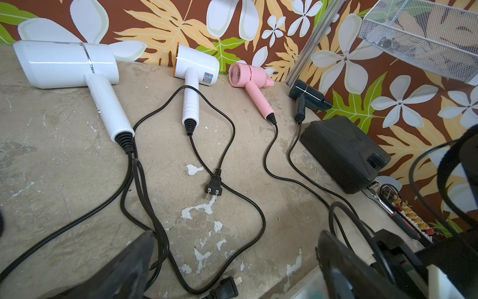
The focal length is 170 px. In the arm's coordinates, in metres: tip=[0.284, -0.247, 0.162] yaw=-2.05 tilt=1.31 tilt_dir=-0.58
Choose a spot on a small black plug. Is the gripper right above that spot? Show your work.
Small black plug: at (213, 188)
Where the gripper would land: (189, 289)
Error right in the picture ≈ 0.010 m
Error up in the picture ≈ 0.117 m
Picture right, in the arm's axes = (cos(yaw), sin(yaw)) = (cos(-2.05), sin(-2.05)) = (-0.461, -0.887)
Picture up, in the arm's axes = (-sin(yaw), cos(yaw)) = (0.887, -0.461)
Move = error right · picture right + error up · picture up = 0.010 · (-0.461, -0.887) + 0.117 · (0.887, -0.461) = (0.099, -0.063) m
New position = tip + move = (0.284, -0.247) + (0.099, -0.063) = (0.383, -0.310) m
Distance to move = √(0.099² + (-0.063)²) = 0.117 m
Lined up (within 0.02 m)? 0.117 ≥ 0.02, so no
